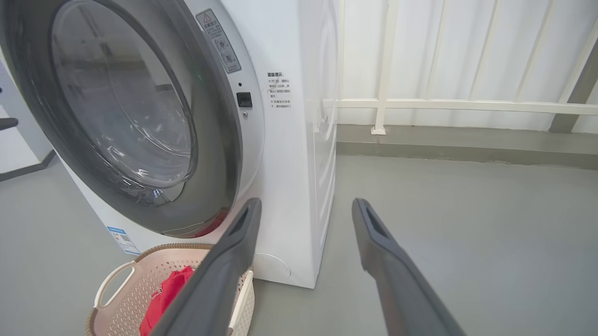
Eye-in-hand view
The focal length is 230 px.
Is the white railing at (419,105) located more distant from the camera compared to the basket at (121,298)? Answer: Yes.
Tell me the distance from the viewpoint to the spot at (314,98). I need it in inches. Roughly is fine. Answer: Maybe 14 inches.
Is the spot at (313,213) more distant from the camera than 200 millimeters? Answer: Yes.
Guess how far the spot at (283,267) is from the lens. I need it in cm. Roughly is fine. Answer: It's roughly 48 centimeters from the lens.
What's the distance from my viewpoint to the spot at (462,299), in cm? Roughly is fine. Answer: Roughly 48 centimeters.
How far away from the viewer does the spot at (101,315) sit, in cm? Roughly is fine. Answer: Close to 39 centimeters.
